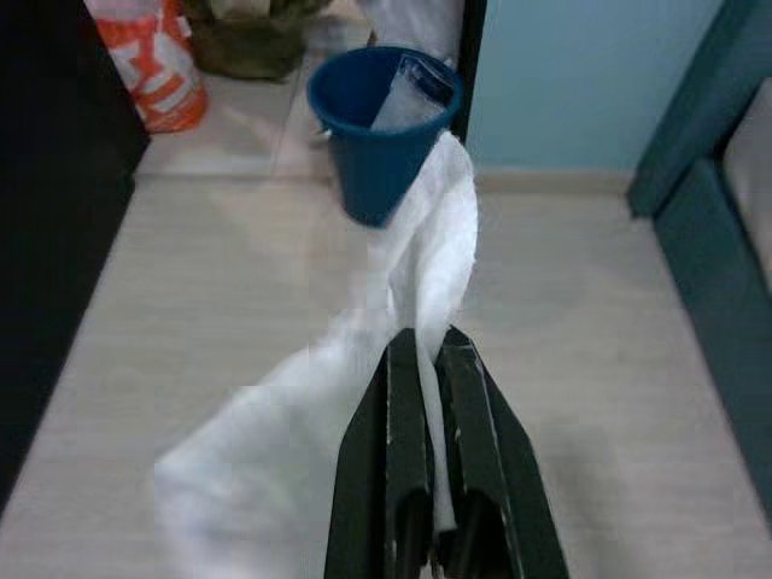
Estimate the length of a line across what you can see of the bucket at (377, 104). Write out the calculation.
Real size ≈ 30.1 cm
Endpoints: (337, 169), (413, 49)
Size in pixels = √((413 − 337)² + (169 − 49)²) = 142 px
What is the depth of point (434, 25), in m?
1.084
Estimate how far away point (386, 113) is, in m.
1.078
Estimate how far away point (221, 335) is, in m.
0.948
